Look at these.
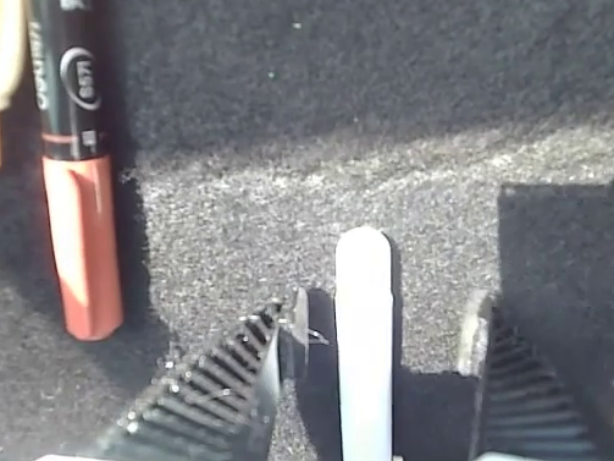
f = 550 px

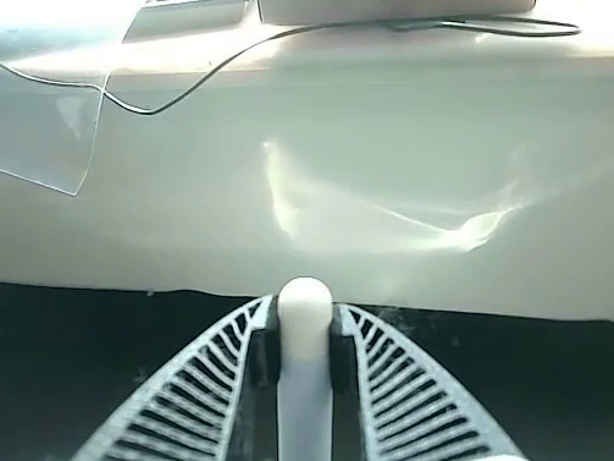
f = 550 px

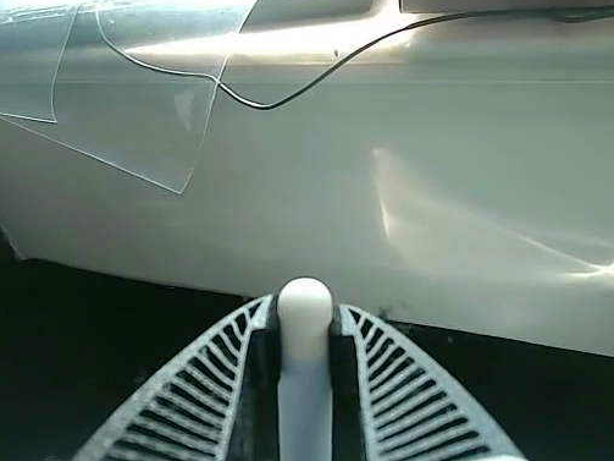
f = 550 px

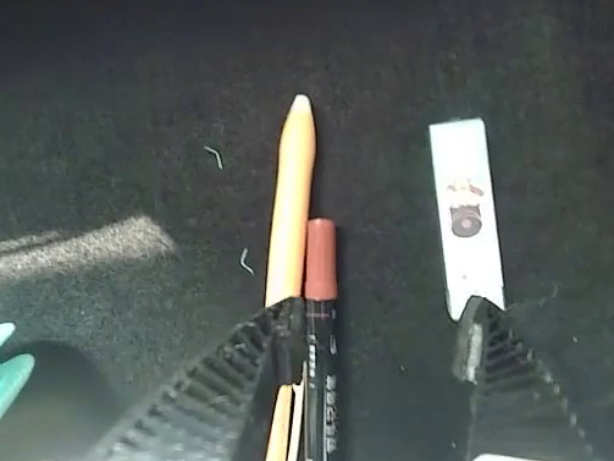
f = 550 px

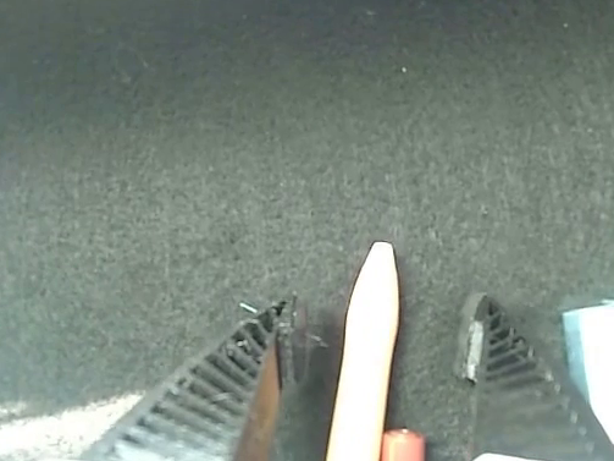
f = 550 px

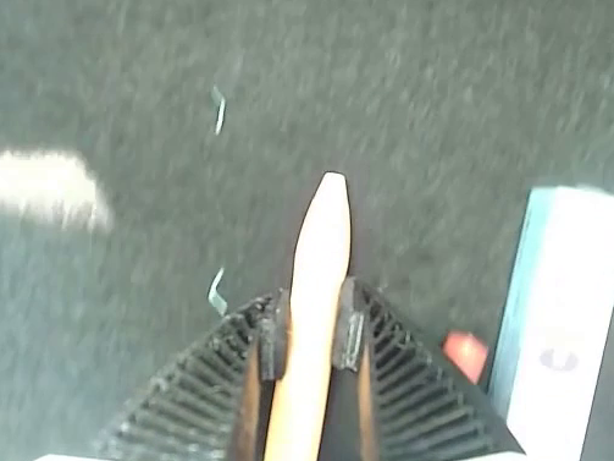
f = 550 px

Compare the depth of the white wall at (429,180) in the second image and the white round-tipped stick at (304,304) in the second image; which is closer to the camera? white round-tipped stick
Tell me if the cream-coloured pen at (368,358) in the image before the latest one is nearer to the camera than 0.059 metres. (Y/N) N
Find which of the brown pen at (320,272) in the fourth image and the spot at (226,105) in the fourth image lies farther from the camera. spot at (226,105) in the fourth image
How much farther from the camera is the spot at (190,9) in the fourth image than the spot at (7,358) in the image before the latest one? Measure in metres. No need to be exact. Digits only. 0.05
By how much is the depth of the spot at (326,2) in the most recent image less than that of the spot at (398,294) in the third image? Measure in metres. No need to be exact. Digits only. 0.34
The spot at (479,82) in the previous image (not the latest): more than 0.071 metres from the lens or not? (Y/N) Y
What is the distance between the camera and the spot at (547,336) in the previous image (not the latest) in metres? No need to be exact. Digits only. 0.13
